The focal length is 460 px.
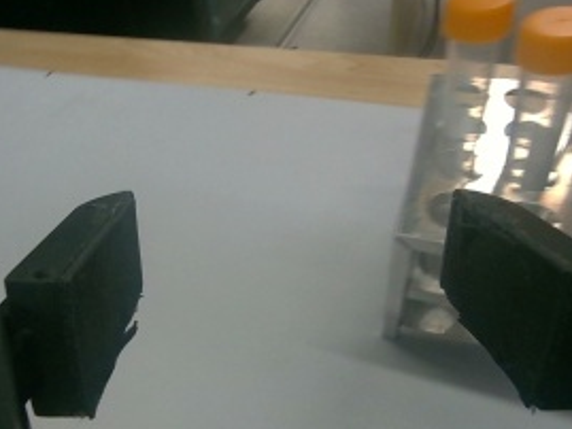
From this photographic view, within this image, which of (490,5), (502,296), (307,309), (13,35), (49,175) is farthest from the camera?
(13,35)

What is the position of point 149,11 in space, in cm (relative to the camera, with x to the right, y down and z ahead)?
(-40.8, -60.6, 136.6)

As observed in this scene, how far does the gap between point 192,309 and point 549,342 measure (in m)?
0.178

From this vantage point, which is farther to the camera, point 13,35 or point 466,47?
point 13,35

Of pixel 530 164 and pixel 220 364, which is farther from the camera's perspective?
pixel 220 364

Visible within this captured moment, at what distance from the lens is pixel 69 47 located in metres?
0.482

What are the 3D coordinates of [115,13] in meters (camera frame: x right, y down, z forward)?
(-0.497, -0.586, 1.328)

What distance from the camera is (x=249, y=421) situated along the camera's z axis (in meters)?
0.189

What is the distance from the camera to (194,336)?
8.58 inches

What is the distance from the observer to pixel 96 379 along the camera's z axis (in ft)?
0.250

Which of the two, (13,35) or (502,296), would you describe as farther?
(13,35)

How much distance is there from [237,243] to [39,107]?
0.773 feet

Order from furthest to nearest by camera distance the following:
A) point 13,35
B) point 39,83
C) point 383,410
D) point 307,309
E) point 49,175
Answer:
point 13,35, point 39,83, point 49,175, point 307,309, point 383,410

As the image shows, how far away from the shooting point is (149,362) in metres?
0.210

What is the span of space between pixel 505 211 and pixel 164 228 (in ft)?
0.686

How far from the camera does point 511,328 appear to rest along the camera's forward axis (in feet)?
0.278

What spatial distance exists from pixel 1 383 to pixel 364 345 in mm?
174

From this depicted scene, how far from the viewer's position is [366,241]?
249 mm

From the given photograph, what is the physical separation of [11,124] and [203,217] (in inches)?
8.06

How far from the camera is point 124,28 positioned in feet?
4.463

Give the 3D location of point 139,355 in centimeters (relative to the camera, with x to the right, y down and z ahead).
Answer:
(-7.0, 6.7, 21.3)

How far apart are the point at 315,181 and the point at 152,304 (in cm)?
12.0

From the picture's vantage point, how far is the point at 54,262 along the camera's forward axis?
7.1cm
